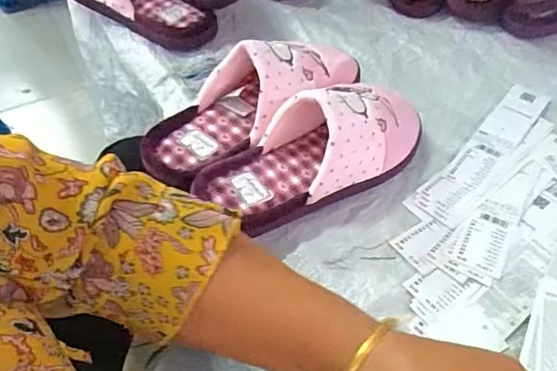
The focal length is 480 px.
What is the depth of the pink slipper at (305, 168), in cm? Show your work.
Opposite edges: (199, 197), (413, 108)
Real size across the view: about 21.1 cm
Apparent size = sqrt((413 - 199)^2 + (197 - 108)^2) = 232 px
Distance from the camera = focal length * real size / apparent size = 480 * 21.1 / 232 = 43.7 cm
